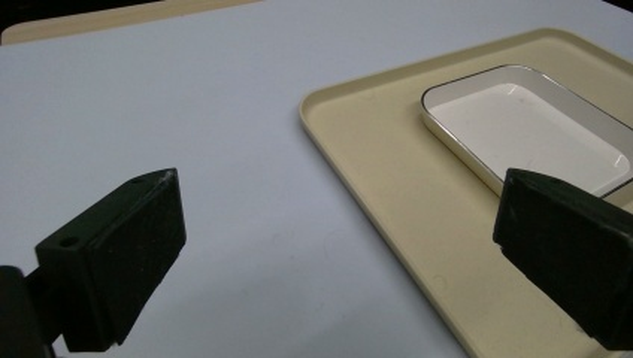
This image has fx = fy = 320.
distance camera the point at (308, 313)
The point at (308, 313) appears at a camera distance of 18.2 cm.
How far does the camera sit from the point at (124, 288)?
The distance from the camera to the point at (124, 288) comes out to 6.7 cm.
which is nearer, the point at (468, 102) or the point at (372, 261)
Weighing the point at (468, 102) against the point at (372, 261) for camera distance, the nearer is the point at (372, 261).
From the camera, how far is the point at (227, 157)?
The photo places the point at (227, 157) at a depth of 25.1 cm.
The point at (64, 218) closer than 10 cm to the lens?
Nope.
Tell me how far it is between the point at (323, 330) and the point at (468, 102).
Measured point to point, the point at (323, 330) and the point at (468, 102) are 25.4 cm apart.
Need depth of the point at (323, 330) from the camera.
The scene depth at the point at (323, 330) is 17.7 cm.
